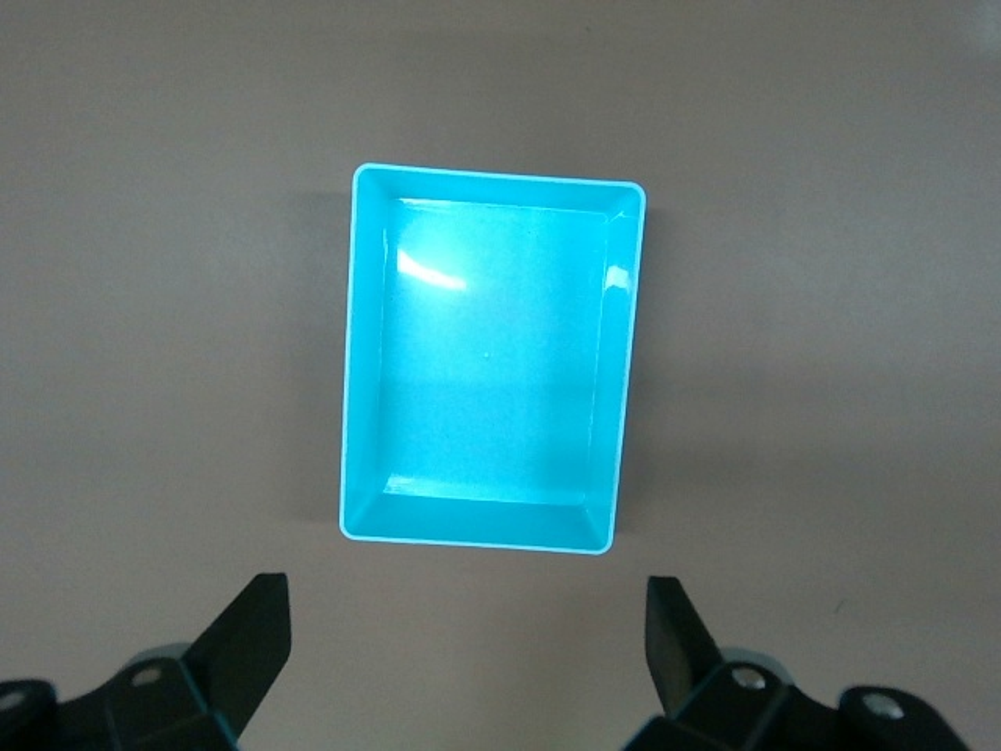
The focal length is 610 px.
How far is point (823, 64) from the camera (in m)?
0.58
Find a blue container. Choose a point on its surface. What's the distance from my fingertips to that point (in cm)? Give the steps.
Where the fingertips would meet: at (467, 611), depth ≈ 16.4 cm
Blue container: at (491, 290), depth ≈ 60.6 cm
Ahead = object depth - fingertip depth = 60.6 - 16.4 = 44.2 cm
Right of the fingertips ≈ -0.3 cm
Down from the fingertips ≈ -15.4 cm
Straight-line distance = √(ahead² + right² + down²) = √(44.2² + (-0.3)² + (-15.4)²) = 46.8 cm
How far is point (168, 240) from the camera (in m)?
0.59
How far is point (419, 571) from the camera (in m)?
0.64
